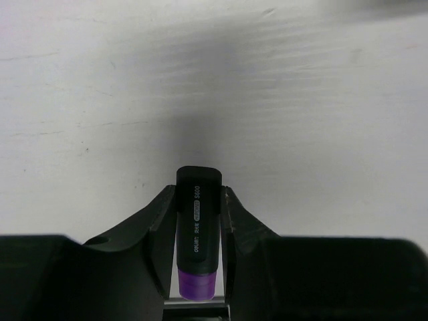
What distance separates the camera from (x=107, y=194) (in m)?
0.19

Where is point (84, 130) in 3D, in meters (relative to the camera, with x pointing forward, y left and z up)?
(0.161, 0.077, 0.020)

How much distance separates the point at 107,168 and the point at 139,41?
8.4cm

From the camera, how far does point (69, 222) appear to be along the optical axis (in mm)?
204

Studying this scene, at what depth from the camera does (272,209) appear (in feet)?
0.62

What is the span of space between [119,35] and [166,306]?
128 mm

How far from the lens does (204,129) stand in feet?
0.52

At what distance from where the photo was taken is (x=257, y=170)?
173mm

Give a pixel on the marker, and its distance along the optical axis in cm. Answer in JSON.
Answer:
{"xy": [198, 230], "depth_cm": 14.0}

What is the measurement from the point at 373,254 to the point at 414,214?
20.5cm

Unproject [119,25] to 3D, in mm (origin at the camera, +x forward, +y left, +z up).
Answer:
(130, 44, 69)

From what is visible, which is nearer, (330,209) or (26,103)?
(26,103)

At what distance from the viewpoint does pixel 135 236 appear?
78 mm

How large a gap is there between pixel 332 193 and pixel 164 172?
0.381ft

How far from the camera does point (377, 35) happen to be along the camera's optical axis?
0.13 m

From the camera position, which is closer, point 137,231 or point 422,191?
point 137,231

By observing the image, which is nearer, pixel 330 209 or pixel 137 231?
pixel 137 231

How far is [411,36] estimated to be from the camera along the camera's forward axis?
0.423 feet
